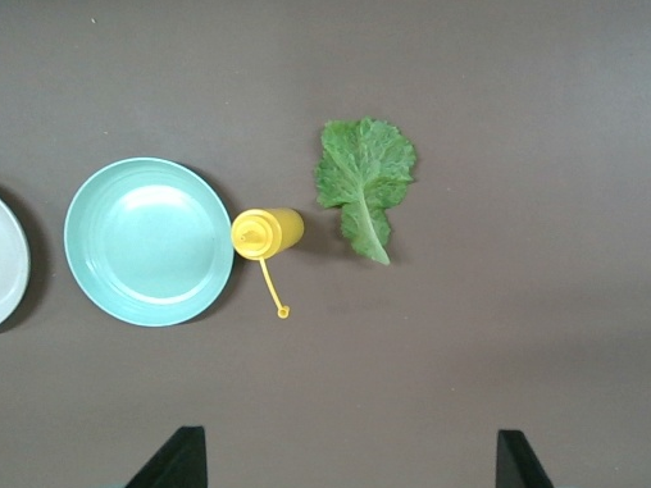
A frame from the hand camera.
Does the end effector need a leftward or rightward shift to align with the yellow squeeze bottle at (262, 232)? left
Report fingertip-to-leaf at (364, 178) range. (Unit: centimetres) Roughly is fine. Say it as you would aloud. forty-four centimetres
tcp to the yellow squeeze bottle at (262, 232) along the approach axis, how far
(Unit: centimetres) Roughly is fine. Say it as you would aloud. twenty-nine centimetres
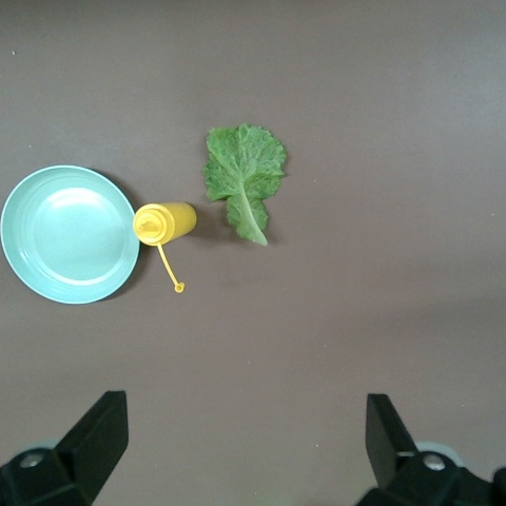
Does the end effector need a leftward or rightward shift to align with the leaf at (244, 169)? left
tcp to the leaf at (244, 169) along the approach axis, how far
(Unit: centimetres) Roughly is fine. Say it as you would aloud. forty-two centimetres
